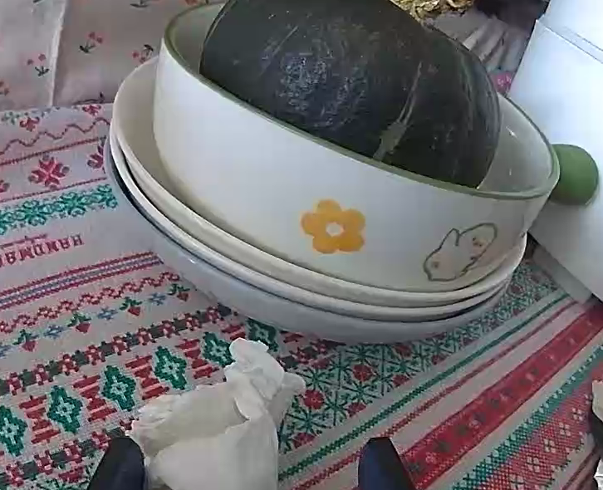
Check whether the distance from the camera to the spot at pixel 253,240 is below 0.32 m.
Yes.
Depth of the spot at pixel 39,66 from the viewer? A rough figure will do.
0.23 m.
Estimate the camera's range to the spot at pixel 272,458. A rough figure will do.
0.11 m.
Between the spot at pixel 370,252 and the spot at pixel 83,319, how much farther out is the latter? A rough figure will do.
0.02 m.
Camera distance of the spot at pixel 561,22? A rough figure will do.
0.24 m.
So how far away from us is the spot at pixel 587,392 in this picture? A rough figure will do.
0.20 m.
